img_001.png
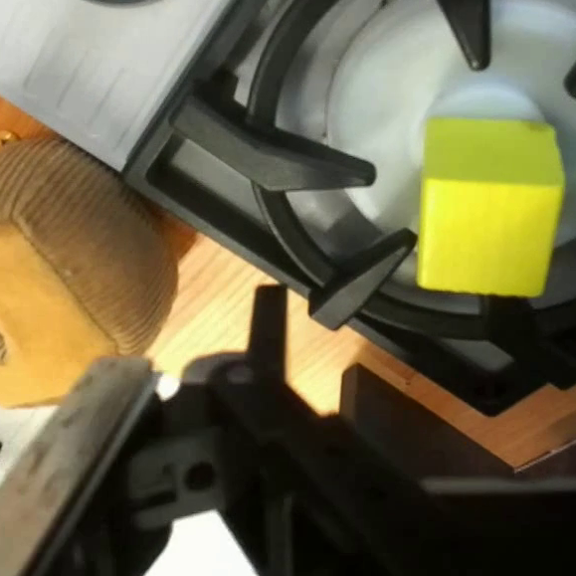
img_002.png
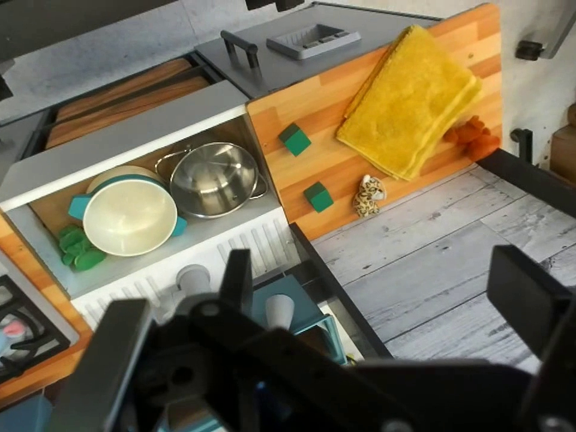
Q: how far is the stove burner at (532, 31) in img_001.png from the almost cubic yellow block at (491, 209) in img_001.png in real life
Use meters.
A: 0.039
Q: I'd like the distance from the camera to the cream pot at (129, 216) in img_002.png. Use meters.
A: 0.658
